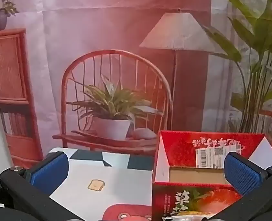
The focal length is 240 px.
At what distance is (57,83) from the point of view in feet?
2.70

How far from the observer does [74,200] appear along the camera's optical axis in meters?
0.55

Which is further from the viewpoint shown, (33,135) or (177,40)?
(33,135)

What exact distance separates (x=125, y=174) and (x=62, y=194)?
181mm

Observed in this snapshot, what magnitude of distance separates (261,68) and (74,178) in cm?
65.4

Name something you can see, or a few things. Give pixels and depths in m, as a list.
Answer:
- open red strawberry box (214, 170): 0.634 m
- desk (92, 170): 0.670 m

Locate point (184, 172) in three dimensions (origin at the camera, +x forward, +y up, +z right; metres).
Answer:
(0.640, -0.171, 0.131)

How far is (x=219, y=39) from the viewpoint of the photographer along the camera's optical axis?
0.68 metres

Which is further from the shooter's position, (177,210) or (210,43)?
(210,43)

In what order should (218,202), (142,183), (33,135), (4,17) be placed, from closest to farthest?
(218,202) < (142,183) < (4,17) < (33,135)

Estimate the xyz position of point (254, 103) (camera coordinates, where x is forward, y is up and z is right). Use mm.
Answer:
(739, 19, 390)

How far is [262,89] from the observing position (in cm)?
71.6

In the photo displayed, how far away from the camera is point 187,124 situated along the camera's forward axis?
2.655 ft

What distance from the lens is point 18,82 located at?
84.5cm

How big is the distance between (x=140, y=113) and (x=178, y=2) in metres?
0.38

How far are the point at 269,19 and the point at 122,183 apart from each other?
64.5cm

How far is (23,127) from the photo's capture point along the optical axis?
920 millimetres

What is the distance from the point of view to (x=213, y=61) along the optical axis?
0.71 metres
